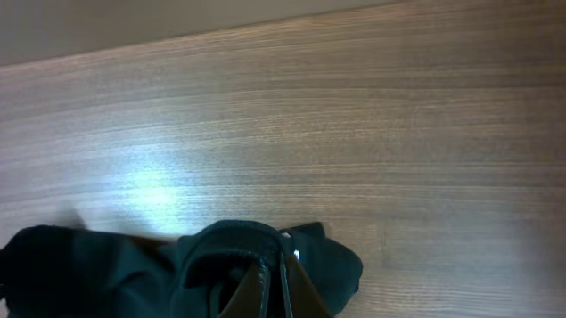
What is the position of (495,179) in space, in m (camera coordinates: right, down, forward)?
(0.245, 0.024, 0.333)

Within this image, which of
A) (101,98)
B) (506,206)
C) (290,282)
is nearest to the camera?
(290,282)

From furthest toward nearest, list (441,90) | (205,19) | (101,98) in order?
1. (101,98)
2. (205,19)
3. (441,90)

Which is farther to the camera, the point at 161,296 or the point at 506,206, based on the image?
the point at 161,296

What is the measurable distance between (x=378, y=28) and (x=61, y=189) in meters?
0.524

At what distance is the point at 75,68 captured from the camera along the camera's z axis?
471 millimetres

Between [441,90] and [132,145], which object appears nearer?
[441,90]

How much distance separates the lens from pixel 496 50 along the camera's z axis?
0.354m

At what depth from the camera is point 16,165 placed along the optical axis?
464 millimetres

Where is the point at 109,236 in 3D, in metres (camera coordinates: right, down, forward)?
(-0.245, 0.109, 0.403)

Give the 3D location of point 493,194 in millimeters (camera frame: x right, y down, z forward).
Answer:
(242, 41, 331)

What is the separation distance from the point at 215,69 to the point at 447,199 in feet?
1.159

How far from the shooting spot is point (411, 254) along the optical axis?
33.7 cm

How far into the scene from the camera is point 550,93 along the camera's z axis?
0.336 metres

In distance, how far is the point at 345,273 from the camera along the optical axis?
307 millimetres

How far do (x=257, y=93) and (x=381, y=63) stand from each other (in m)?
0.171

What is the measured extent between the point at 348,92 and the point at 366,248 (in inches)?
7.81

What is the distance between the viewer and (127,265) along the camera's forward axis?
385mm

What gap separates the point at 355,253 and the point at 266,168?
153 mm

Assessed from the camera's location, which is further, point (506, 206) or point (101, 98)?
point (101, 98)

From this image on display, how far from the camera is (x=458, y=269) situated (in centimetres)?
32.6

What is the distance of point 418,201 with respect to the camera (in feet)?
1.131

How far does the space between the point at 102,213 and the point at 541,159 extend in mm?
574
